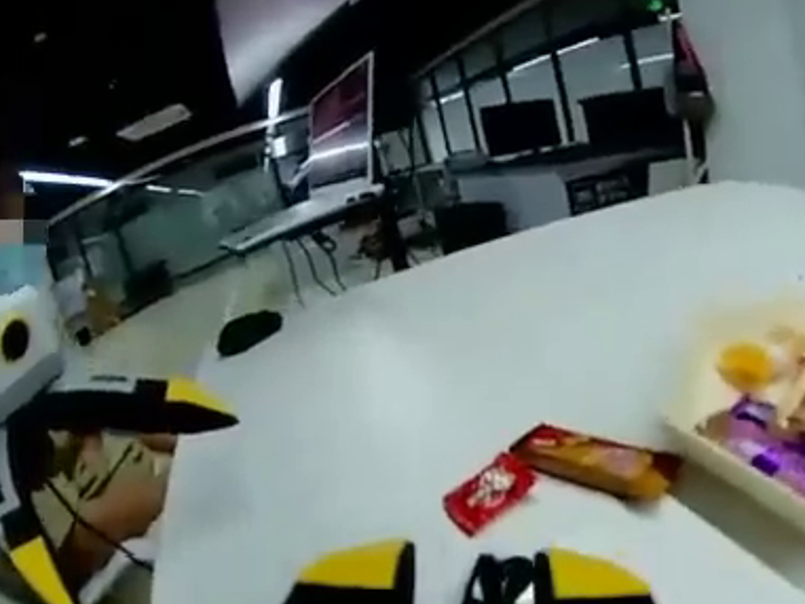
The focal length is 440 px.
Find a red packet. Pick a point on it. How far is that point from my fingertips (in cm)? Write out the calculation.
Where the fingertips would meet: pixel (504, 523), depth ≈ 12.8 cm
Red packet: pixel (478, 499), depth ≈ 20.8 cm
Ahead = object depth - fingertip depth = 20.8 - 12.8 = 8.0 cm
Right of the fingertips ≈ -0.6 cm
Down from the fingertips ≈ 2.1 cm
Straight-line distance = √(ahead² + right² + down²) = √(8.0² + (-0.6)² + 2.1²) = 8.3 cm
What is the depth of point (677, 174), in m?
2.203
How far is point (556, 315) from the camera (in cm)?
40.9
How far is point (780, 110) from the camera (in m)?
1.657
